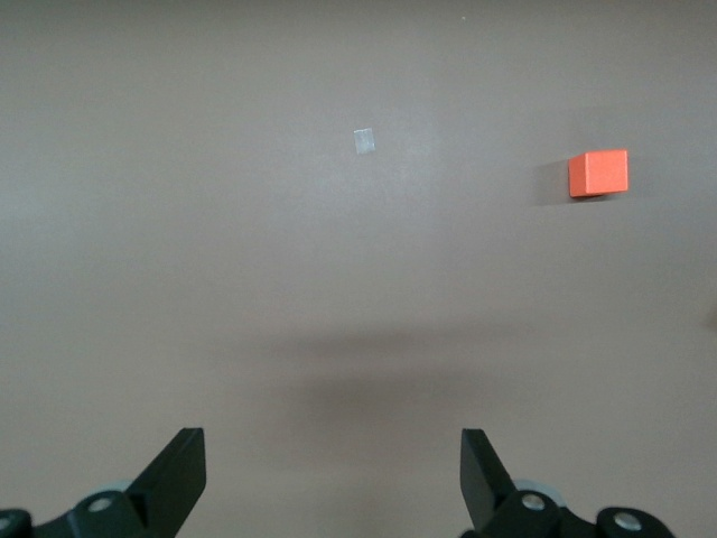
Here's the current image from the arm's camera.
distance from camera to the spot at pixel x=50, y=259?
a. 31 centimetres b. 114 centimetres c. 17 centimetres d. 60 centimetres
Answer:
d
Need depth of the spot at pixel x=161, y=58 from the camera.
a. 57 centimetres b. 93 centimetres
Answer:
a
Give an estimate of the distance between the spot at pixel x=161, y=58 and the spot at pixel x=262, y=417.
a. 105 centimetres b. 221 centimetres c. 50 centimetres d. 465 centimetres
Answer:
c
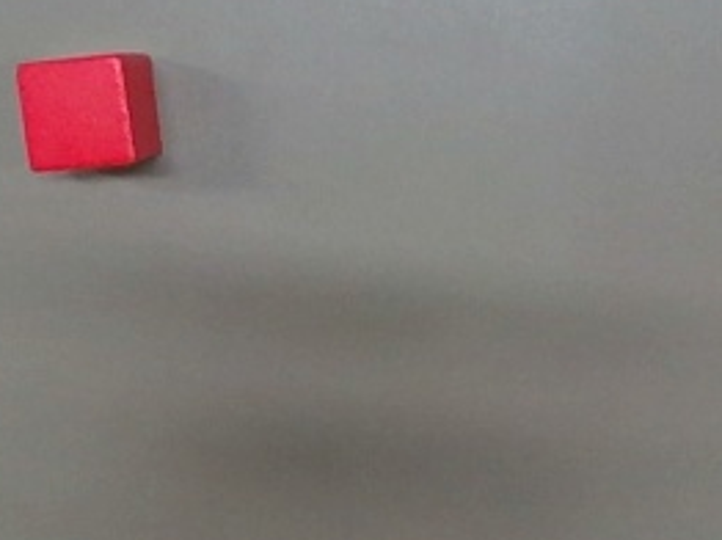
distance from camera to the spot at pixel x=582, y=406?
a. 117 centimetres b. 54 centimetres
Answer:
b
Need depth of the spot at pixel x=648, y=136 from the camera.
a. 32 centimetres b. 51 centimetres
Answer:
b
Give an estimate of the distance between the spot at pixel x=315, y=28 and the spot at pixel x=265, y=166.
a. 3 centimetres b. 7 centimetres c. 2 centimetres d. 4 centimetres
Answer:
b
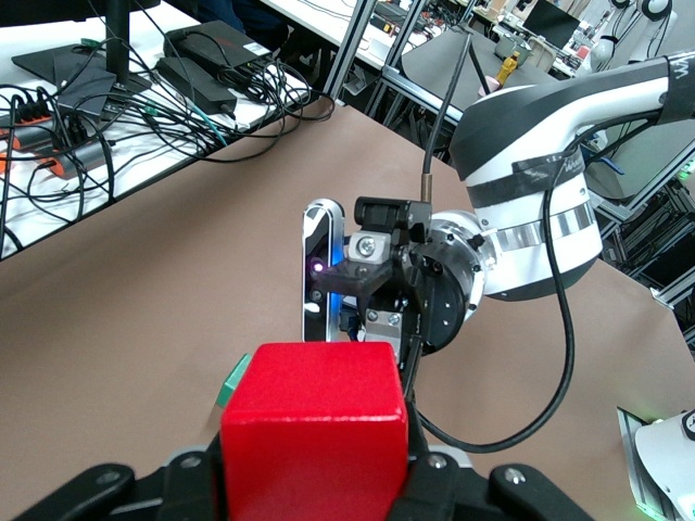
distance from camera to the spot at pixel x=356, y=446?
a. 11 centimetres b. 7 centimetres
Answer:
a
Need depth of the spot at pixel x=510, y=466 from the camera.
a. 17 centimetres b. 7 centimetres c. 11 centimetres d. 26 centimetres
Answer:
c
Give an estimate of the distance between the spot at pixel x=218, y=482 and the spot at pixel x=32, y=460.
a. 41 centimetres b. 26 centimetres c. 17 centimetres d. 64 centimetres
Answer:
a
